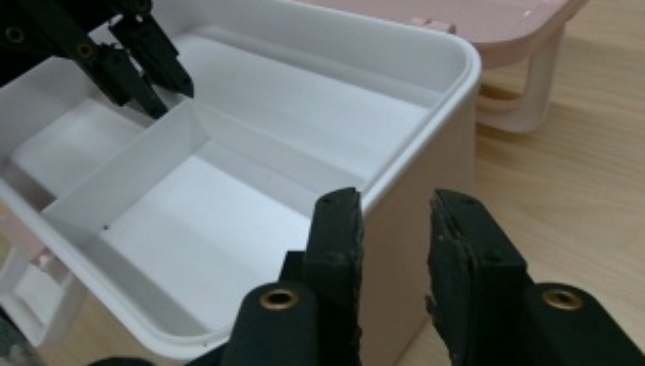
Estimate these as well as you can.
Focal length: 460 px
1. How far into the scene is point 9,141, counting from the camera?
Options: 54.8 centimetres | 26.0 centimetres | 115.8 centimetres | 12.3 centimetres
26.0 centimetres
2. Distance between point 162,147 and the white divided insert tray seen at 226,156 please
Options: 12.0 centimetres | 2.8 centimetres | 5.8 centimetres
2.8 centimetres
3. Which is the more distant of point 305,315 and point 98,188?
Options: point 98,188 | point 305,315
point 98,188
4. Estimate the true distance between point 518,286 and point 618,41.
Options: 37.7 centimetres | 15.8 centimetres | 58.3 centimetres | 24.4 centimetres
37.7 centimetres
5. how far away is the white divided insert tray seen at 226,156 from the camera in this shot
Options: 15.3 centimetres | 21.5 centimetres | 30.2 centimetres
21.5 centimetres
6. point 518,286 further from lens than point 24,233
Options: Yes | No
No
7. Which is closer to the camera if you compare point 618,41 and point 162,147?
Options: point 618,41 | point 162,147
point 162,147
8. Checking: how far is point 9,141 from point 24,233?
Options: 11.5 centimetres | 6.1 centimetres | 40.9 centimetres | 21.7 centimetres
11.5 centimetres
